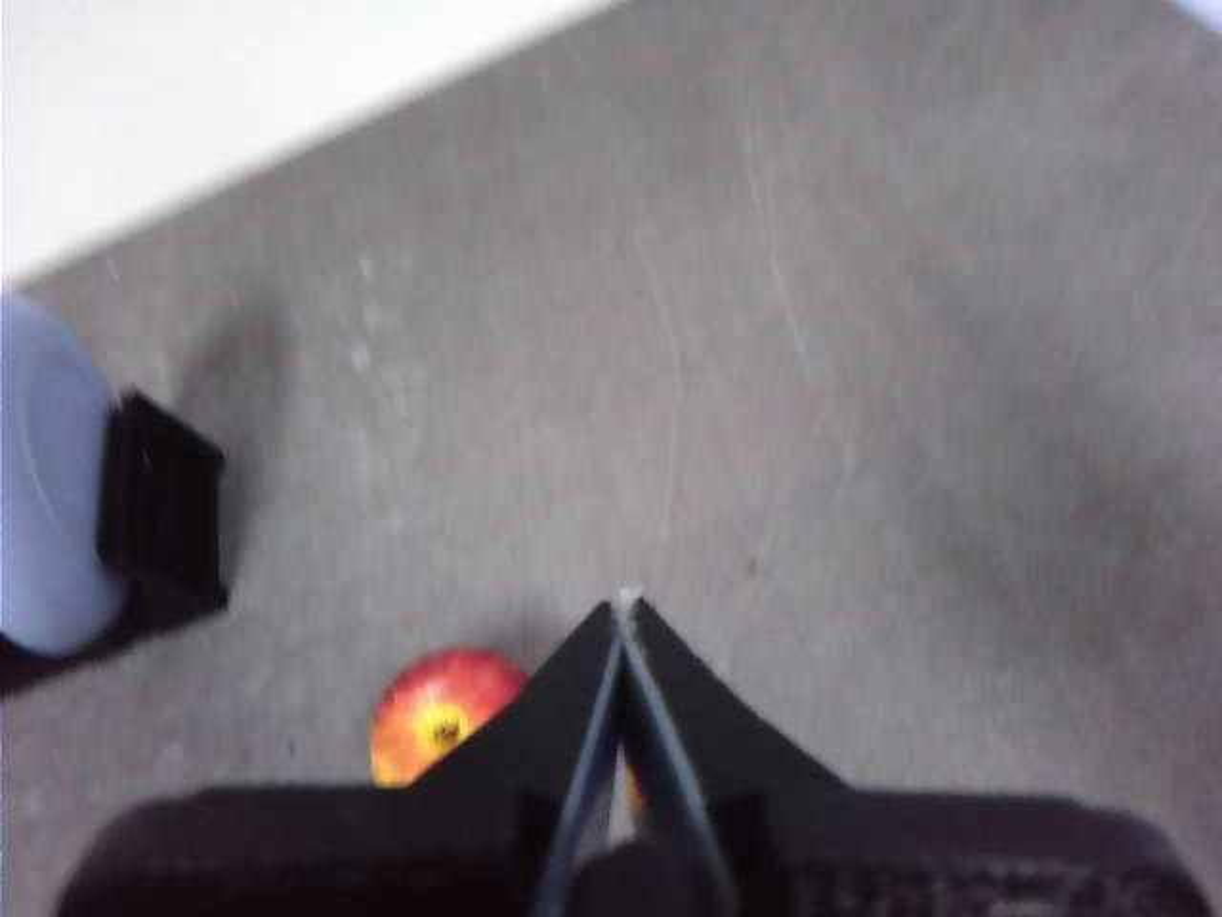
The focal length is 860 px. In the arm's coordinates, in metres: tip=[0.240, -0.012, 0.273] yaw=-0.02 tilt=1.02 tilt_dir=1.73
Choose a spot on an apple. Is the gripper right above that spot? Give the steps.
Apple: at (461, 686)
Where the gripper would land: (809, 902)
Gap right in the picture ≈ -0.130 m
Gap up in the picture ≈ 0.076 m
Picture right, in the arm's axes = (cos(yaw), sin(yaw)) = (cos(-0.02), sin(-0.02)) = (1.000, -0.020)
Picture up, in the arm's axes = (-sin(yaw), cos(yaw)) = (0.020, 1.000)
Move = gap right · picture right + gap up · picture up = -0.130 · (1.000, -0.020) + 0.076 · (0.020, 1.000) = (-0.128, 0.079) m
Goal = tip + move = (0.240, -0.012) + (-0.128, 0.079) = (0.112, 0.067) m
Length of the move = √((-0.128)² + 0.079²) = 0.150 m
Lined up (within 0.02 m)? 0.150 ≥ 0.02, so no
